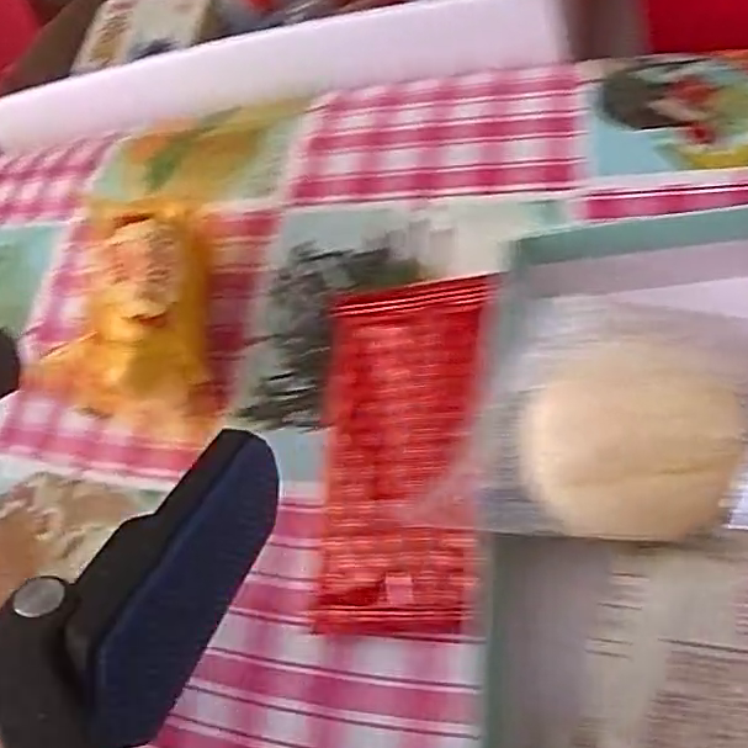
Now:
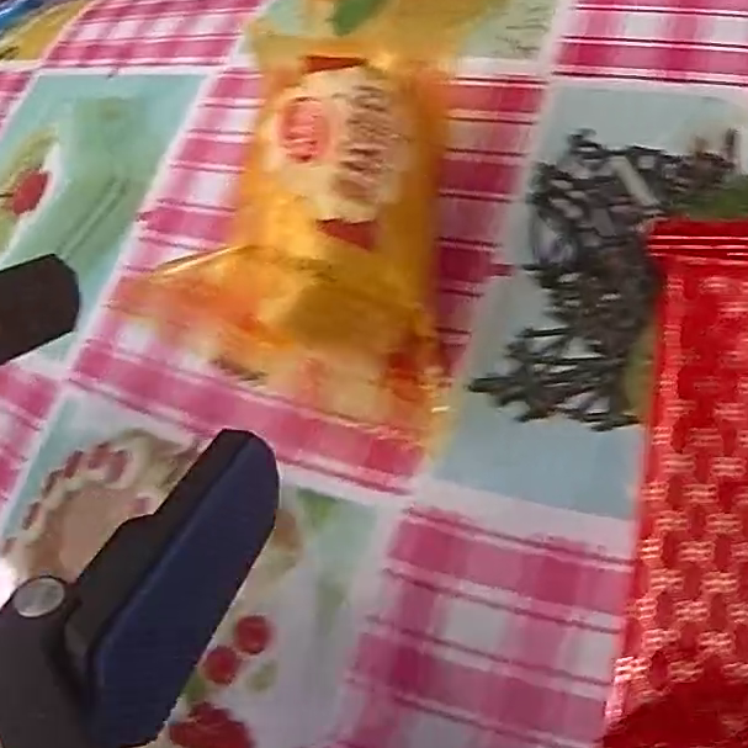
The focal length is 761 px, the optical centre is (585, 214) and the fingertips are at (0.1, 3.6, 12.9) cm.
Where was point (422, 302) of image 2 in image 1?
[198, 363]
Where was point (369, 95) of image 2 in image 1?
[161, 235]
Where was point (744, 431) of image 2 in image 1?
[381, 418]
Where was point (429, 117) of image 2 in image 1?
[202, 245]
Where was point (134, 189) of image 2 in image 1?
[22, 312]
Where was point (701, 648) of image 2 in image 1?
[360, 554]
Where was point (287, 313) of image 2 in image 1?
[121, 379]
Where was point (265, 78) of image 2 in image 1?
[101, 227]
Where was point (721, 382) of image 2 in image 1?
[368, 391]
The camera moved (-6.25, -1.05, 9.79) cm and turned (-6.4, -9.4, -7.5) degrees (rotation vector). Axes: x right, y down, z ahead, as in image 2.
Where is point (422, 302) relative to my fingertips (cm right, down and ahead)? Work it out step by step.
Same point in image 1: (198, 363)
Lens distortion: too large to triangulate
Estimated depth ≈ 16.1 cm
Right of the camera = (x − centre x) × depth / focal length = (422 − 585) × 16.1 / 761 = -3.4 cm
Down from the camera = (y − centre y) × depth / focal length = (302 − 214) × 16.1 / 761 = 1.9 cm
From the fingertips = (right, down, depth) − fingertips = (-3.4, 1.9, 16.1) − (0.1, 3.6, 12.9) = (-3.5, -1.7, 3.2) cm
Between the fingers? no
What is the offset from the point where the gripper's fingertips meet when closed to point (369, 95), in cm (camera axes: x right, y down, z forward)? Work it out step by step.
Same point in image 1: (161, 235)
Lens distortion: too large to triangulate
Estimated depth ≈ 16.8 cm
Right of the camera ≈ -4.9 cm
Down from the camera ≈ -2.7 cm
From the fingertips = (right, down, depth) − fingertips = (-4.9, -2.7, 16.8) − (0.1, 3.6, 12.9) = (-5.0, -6.3, 3.9) cm
Between the fingers? no
